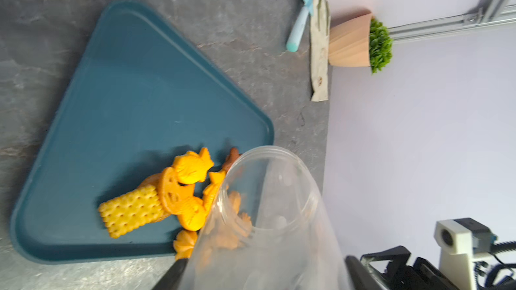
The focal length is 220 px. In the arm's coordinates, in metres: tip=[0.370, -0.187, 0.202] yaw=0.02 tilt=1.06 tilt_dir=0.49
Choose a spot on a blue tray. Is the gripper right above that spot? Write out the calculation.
Blue tray: at (149, 104)
Going straight down, the gripper lands at: (87, 202)
Gap right in the picture ~ 0.055 m
Gap up in the picture ~ 0.083 m
Picture right, in the arm's axes = (cos(yaw), sin(yaw)) = (cos(0.02), sin(0.02)) = (1.000, 0.020)
Picture up, in the arm's axes = (-sin(yaw), cos(yaw)) = (-0.020, 1.000)
Move = gap right * picture right + gap up * picture up = 0.055 * (1.000, 0.020) + 0.083 * (-0.020, 1.000) = (0.053, 0.084) m
Target = tip + move = (0.370, -0.187) + (0.053, 0.084) = (0.423, -0.103) m
Distance to move = sqrt(0.053**2 + 0.084**2) = 0.099 m
Lined up (within 0.02 m)? 0.099 >= 0.02, so no
